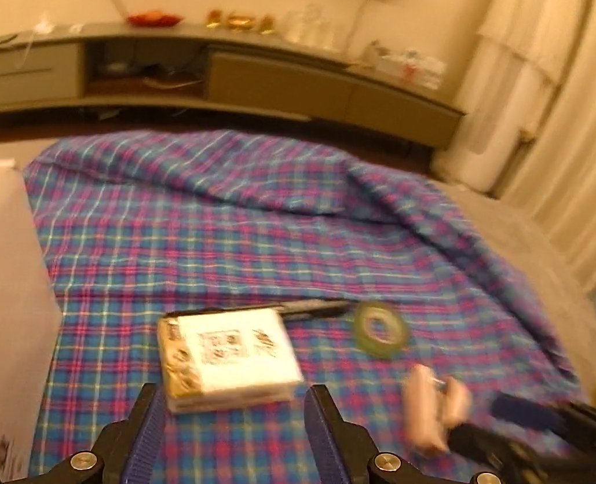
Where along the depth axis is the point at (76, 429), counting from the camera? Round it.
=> around 15 cm
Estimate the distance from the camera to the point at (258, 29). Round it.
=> around 141 cm
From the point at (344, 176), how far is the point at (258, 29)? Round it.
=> around 141 cm
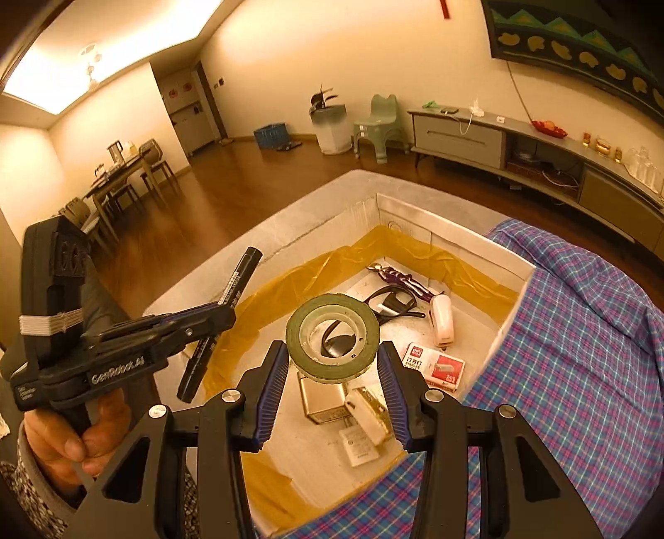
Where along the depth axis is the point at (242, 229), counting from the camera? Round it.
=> around 155 cm
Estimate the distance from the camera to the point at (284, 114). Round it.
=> around 266 cm
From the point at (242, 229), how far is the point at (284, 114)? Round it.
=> around 206 cm
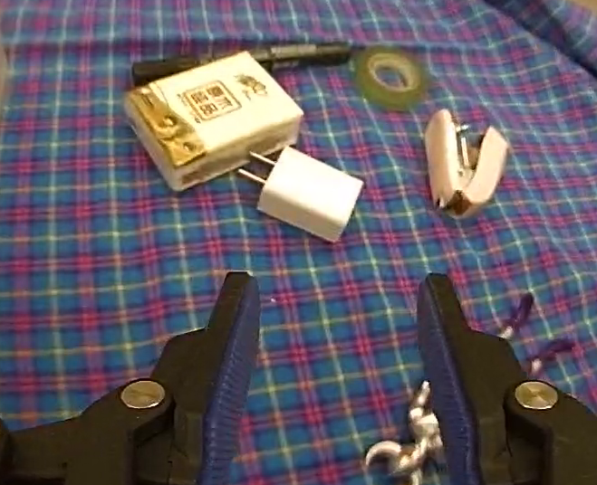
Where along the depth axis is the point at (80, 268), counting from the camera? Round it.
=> around 23 cm
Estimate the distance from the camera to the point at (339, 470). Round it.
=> around 22 cm
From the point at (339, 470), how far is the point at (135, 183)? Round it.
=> around 16 cm
